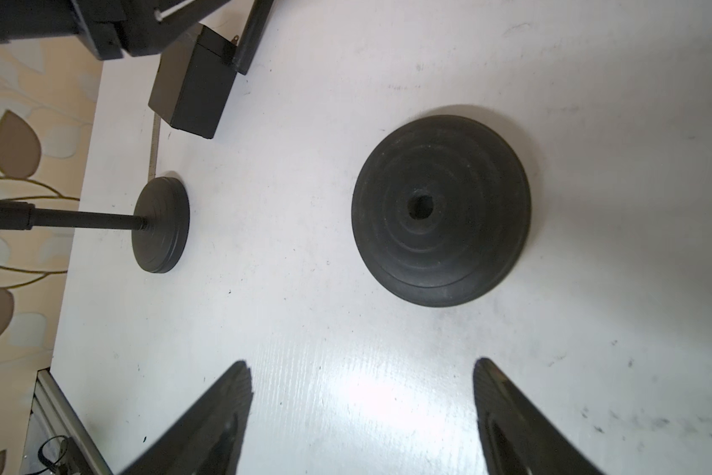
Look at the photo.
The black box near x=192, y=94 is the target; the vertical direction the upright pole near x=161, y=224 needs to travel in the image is up.
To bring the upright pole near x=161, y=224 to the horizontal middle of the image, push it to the right.
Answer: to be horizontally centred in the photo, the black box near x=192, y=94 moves right.
